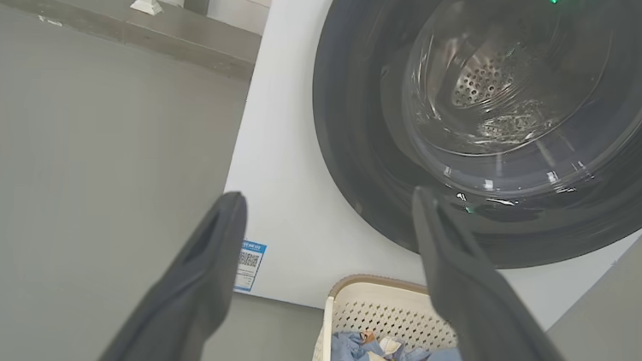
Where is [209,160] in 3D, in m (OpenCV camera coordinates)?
(-0.235, -0.044, 0.910)

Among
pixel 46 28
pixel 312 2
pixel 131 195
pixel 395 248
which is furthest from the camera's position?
pixel 46 28

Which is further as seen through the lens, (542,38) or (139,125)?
(139,125)

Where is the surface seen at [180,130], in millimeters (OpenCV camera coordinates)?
(-313, -113, 961)

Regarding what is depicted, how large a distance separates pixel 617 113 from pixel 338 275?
1.382 feet

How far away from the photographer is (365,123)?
1.523ft

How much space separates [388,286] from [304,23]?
1.275 ft

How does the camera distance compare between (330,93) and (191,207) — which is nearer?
(330,93)

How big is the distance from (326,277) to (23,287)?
0.406m

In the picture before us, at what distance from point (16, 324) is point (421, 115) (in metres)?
0.561

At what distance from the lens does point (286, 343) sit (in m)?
0.653

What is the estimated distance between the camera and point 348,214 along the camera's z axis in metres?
0.563

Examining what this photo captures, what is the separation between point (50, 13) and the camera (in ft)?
3.782

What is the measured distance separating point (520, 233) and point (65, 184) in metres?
0.719

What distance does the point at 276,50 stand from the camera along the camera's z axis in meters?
0.437

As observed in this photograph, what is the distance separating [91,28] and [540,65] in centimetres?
116.1

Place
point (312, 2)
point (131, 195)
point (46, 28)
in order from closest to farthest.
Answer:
1. point (312, 2)
2. point (131, 195)
3. point (46, 28)

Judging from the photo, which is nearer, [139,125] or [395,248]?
[395,248]

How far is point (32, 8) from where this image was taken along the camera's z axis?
3.753ft

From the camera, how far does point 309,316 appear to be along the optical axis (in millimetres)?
695

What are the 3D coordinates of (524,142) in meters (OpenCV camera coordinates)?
(0.265, -0.049, 0.543)

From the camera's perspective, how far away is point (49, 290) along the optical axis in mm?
604

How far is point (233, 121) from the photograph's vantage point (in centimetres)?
104.5
